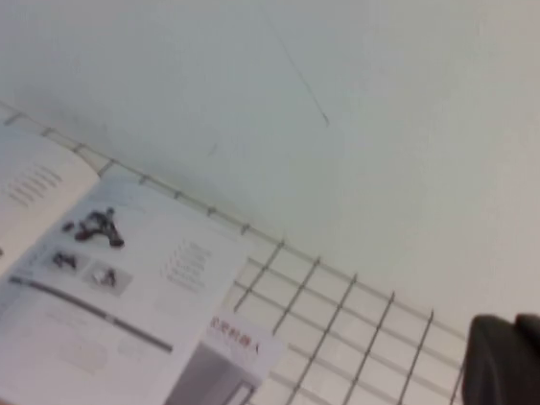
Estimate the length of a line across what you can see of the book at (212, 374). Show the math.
Physical span ≈ 6.7 cm
Endpoints: (189, 362), (251, 396)
Apparent span = sqrt((251 - 189)^2 + (396 - 362)^2) = 71 px
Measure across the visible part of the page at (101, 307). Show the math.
Physical span ≈ 19.8 cm
Endpoints: (19, 260), (188, 358)
Apparent span = sqrt((188 - 19)^2 + (358 - 260)^2) = 195 px
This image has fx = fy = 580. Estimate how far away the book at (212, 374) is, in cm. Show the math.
Depth = focal length * physical span / apparent span = 580 * 6.7 / 71 = 54.7 cm
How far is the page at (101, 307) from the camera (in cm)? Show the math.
Depth = focal length * physical span / apparent span = 580 * 19.8 / 195 = 58.9 cm
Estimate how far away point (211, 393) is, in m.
0.540
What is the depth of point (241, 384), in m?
0.553
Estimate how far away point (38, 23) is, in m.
0.631
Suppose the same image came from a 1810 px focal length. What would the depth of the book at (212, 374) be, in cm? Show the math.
Depth = focal length * physical span / apparent span = 1810 * 6.7 / 71 = 170.8 cm
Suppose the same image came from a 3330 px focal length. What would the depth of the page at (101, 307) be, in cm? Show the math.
Depth = focal length * physical span / apparent span = 3330 * 19.8 / 195 = 338.1 cm
